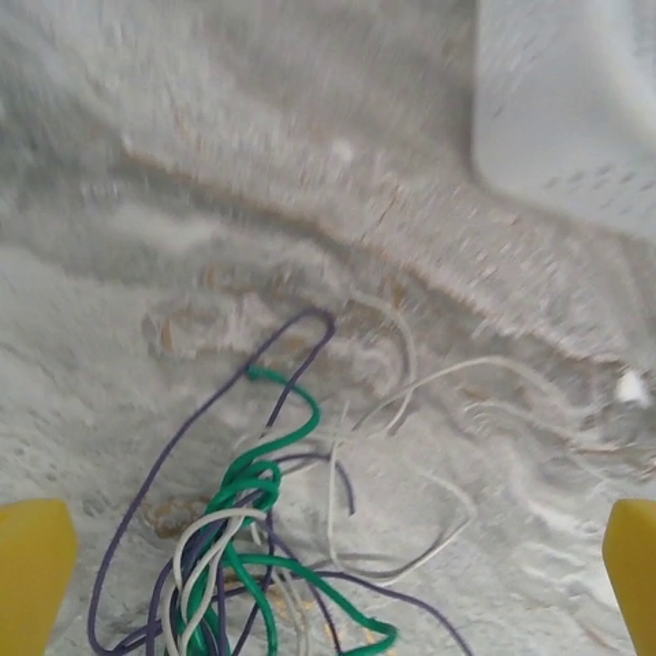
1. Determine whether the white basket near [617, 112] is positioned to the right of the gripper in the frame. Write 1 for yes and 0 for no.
1
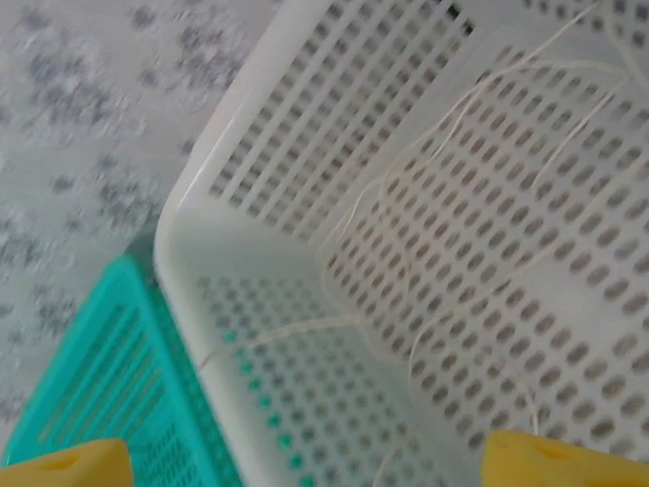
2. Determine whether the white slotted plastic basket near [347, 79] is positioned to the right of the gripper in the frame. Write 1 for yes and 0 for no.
1
